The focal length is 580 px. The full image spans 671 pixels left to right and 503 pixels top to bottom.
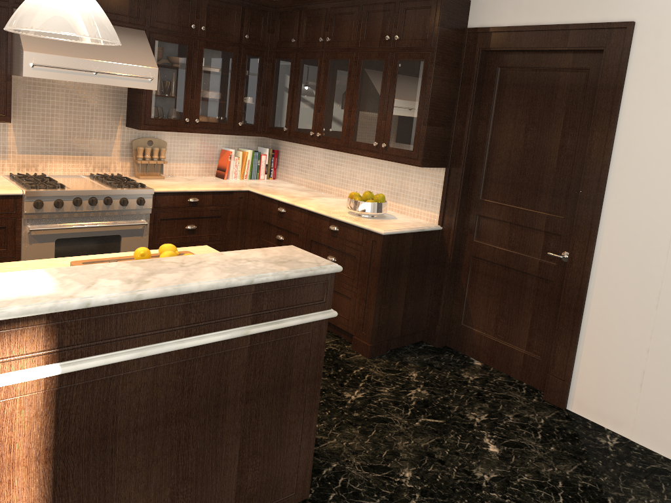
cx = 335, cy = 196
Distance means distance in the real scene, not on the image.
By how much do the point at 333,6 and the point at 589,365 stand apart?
10.6 feet

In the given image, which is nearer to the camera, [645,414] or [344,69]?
[645,414]

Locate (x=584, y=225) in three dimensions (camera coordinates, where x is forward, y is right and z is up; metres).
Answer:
(3.46, 1.49, -0.17)

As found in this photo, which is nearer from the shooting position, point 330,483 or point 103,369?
point 103,369

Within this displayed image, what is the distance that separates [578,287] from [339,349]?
5.43 feet

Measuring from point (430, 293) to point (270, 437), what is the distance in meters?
2.37

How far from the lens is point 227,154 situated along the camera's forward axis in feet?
17.9

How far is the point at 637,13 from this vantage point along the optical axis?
3.22 meters

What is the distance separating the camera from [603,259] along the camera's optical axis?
11.1ft

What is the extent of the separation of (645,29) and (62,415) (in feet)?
10.9

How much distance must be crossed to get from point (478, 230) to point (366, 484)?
2045 millimetres

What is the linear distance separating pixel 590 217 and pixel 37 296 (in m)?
2.98

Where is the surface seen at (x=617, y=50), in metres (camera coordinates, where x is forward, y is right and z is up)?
(3.30, 1.61, 0.84)

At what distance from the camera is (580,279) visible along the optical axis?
137 inches

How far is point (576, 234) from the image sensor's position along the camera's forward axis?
3501 millimetres

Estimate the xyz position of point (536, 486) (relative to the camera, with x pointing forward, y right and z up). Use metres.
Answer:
(2.78, 0.97, -1.39)

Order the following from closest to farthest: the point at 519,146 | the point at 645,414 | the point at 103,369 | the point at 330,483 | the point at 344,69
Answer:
1. the point at 103,369
2. the point at 330,483
3. the point at 645,414
4. the point at 519,146
5. the point at 344,69

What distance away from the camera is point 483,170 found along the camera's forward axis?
13.4 feet

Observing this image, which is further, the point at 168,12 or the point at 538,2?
the point at 168,12

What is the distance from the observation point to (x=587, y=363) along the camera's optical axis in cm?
348

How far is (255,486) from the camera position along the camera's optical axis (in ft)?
7.19

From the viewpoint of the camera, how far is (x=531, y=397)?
12.1ft

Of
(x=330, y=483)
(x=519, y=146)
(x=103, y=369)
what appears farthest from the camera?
(x=519, y=146)
